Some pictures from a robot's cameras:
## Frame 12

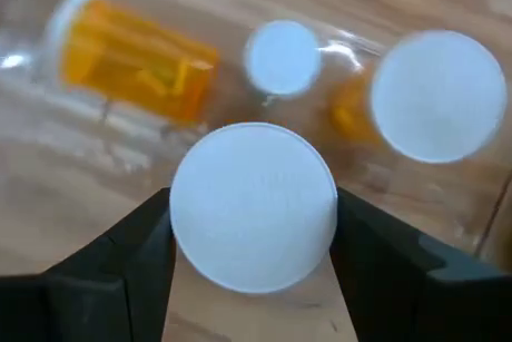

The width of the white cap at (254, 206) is 4.3 cm.
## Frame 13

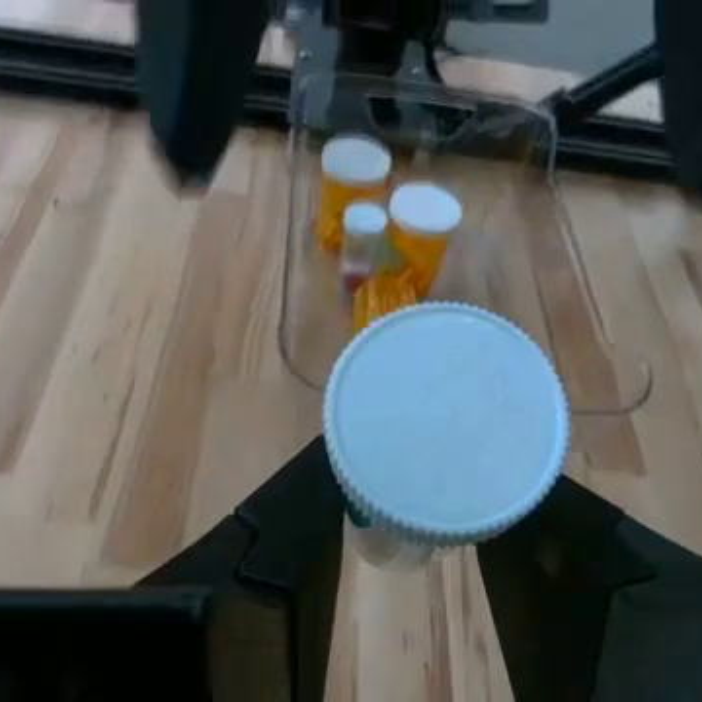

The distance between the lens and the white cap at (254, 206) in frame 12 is 9.3 cm.
